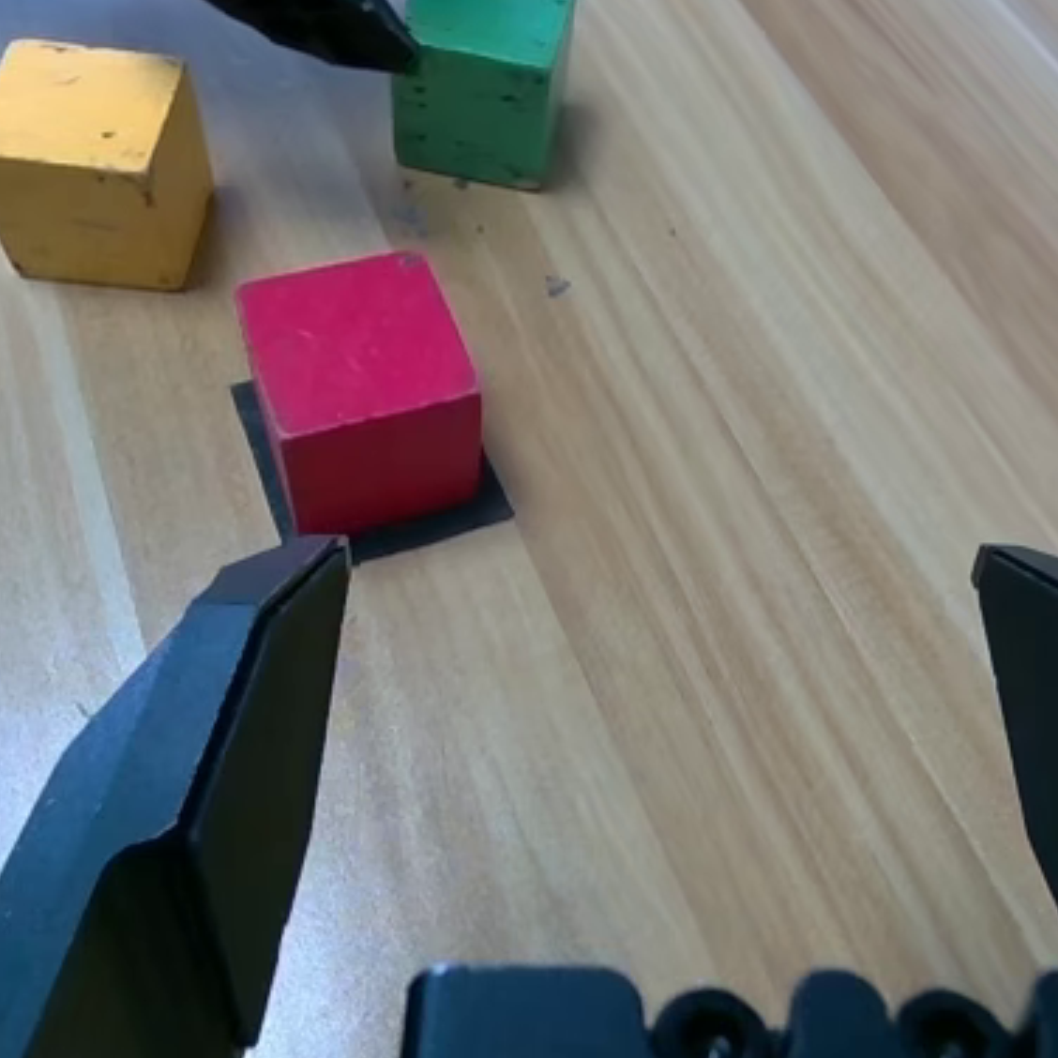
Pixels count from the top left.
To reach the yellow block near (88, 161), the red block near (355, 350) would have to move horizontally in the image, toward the left.
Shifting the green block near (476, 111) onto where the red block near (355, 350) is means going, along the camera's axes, 0.7 in left, 2.8 in down and 2.5 in back.
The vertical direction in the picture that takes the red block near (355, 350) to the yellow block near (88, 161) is up.
